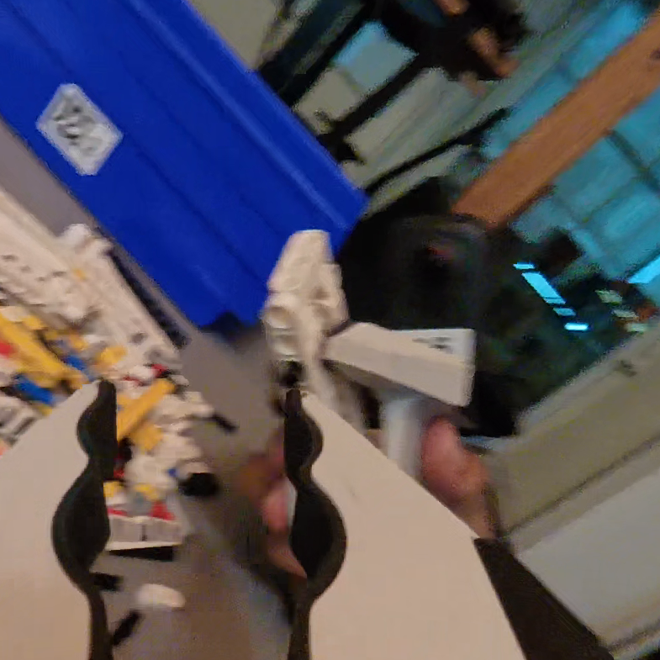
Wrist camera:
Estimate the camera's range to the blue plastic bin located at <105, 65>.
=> ~389mm.
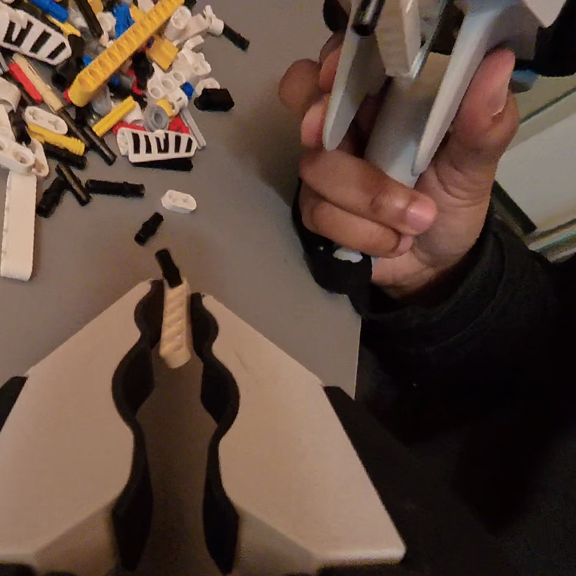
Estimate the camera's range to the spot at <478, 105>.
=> ~176mm.
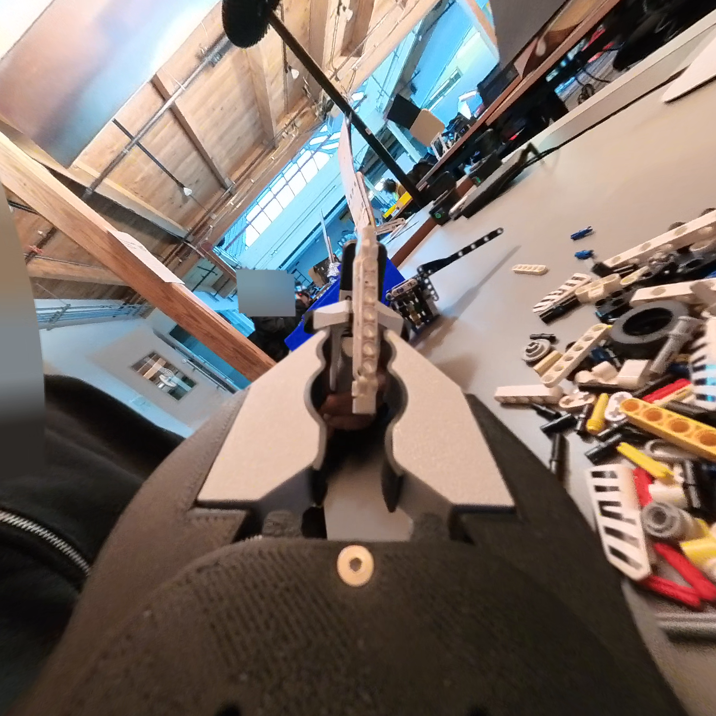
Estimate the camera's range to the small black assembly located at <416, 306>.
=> ~376mm.
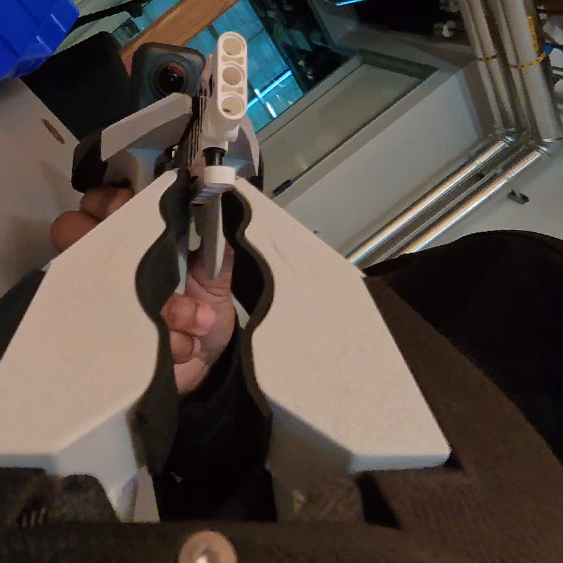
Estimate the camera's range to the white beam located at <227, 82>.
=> ~116mm.
